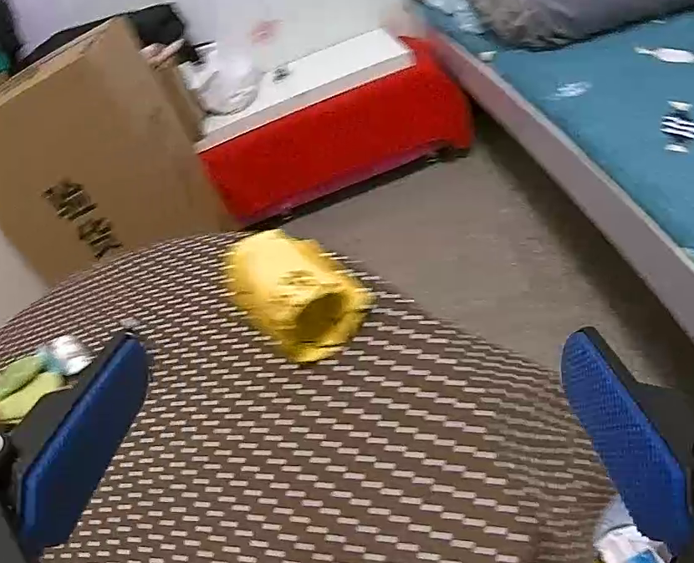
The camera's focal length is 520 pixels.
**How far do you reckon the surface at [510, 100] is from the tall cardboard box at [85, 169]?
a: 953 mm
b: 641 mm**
a

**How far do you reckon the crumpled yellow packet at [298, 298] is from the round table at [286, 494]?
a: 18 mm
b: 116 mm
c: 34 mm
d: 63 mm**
b

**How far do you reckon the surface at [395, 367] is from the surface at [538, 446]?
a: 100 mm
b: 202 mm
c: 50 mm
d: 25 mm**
a

